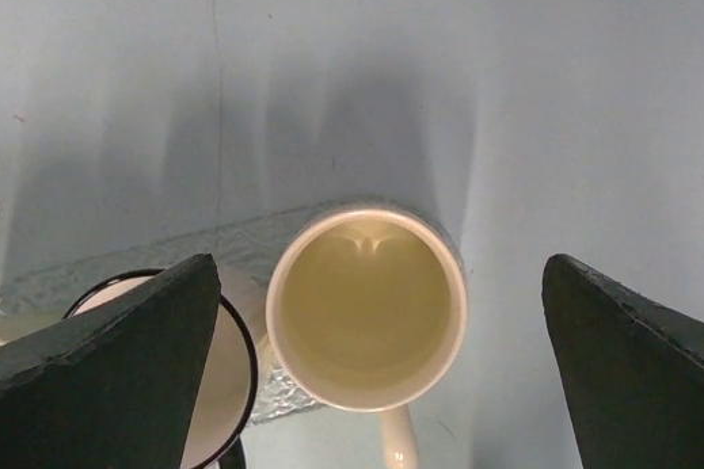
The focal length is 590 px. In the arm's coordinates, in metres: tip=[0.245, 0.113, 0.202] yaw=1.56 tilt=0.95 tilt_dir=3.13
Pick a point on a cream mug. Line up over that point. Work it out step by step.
Cream mug: pixel (365, 309)
Where the gripper would land: (380, 252)
Gap right in the picture ~ -0.009 m
Gap up in the picture ~ -0.032 m
Picture right, in the arm's axes = (cos(yaw), sin(yaw)) = (cos(1.56), sin(1.56)) = (0.011, 1.000)
Picture up, in the arm's axes = (-sin(yaw), cos(yaw)) = (-1.000, 0.011)
Move = gap right * picture right + gap up * picture up = -0.009 * (0.011, 1.000) + (-0.032) * (-1.000, 0.011) = (0.032, -0.009) m
New position = tip + move = (0.245, 0.113) + (0.032, -0.009) = (0.277, 0.104) m
Length of the move = sqrt(0.032**2 + (-0.009)**2) = 0.033 m
Lined up before the move (within 0.02 m)? 0.033 >= 0.02, so no
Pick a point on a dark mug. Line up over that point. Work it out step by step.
Dark mug: pixel (213, 468)
Where the gripper would land: (380, 252)
Gap right in the picture ~ -0.072 m
Gap up in the picture ~ -0.091 m
Picture right, in the arm's axes = (cos(yaw), sin(yaw)) = (cos(1.56), sin(1.56)) = (0.011, 1.000)
Picture up, in the arm's axes = (-sin(yaw), cos(yaw)) = (-1.000, 0.011)
Move = gap right * picture right + gap up * picture up = -0.072 * (0.011, 1.000) + (-0.091) * (-1.000, 0.011) = (0.090, -0.073) m
New position = tip + move = (0.245, 0.113) + (0.090, -0.073) = (0.335, 0.040) m
Length of the move = sqrt(0.090**2 + (-0.073)**2) = 0.116 m
Lined up before the move (within 0.02 m)? 0.116 >= 0.02, so no
